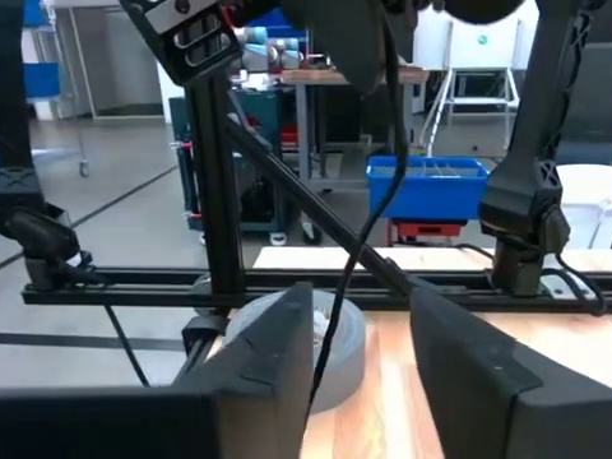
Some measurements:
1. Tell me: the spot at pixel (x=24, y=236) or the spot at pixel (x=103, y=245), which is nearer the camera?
the spot at pixel (x=24, y=236)
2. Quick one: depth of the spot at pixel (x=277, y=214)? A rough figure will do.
2.5 m
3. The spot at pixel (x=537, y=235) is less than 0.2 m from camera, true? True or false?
false
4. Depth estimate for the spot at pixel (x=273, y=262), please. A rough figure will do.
0.6 m
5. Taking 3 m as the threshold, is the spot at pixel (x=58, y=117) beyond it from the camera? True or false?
true
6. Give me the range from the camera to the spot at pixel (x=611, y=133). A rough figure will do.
2.3 m
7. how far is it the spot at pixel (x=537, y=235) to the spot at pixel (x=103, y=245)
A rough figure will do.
2.6 m
